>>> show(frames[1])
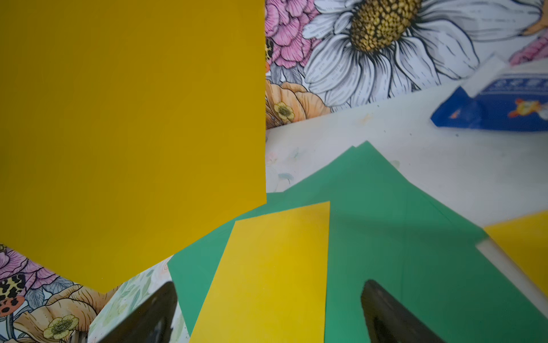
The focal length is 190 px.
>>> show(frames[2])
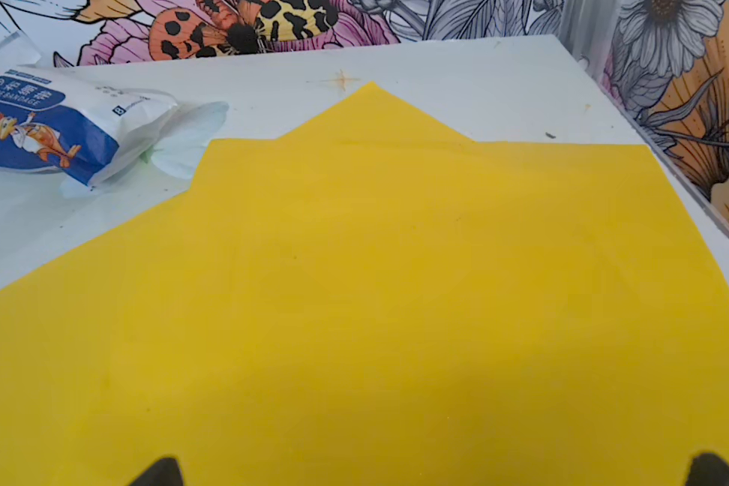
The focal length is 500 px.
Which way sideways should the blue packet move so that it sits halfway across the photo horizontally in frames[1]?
Left.

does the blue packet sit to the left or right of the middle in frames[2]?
Left.

